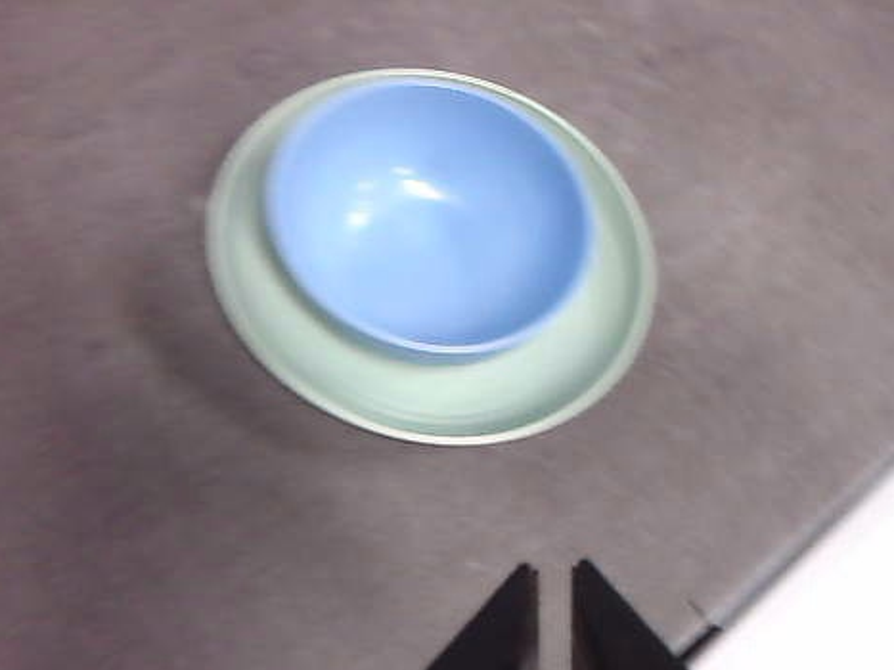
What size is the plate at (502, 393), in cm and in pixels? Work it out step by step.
True size ~ 20.9 cm
Opposite edges: (207, 257), (653, 257)
Size in the image = 653 - 207 = 446 px
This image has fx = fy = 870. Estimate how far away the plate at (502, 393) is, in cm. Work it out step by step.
Distance = focal length * true size / size in the image = 870 * 20.9 / 446 = 40.8 cm
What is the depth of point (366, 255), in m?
0.412
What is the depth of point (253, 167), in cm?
40.3
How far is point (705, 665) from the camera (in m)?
0.374
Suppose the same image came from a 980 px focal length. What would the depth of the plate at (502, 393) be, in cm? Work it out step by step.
Distance = focal length * true size / size in the image = 980 * 20.9 / 446 = 45.9 cm
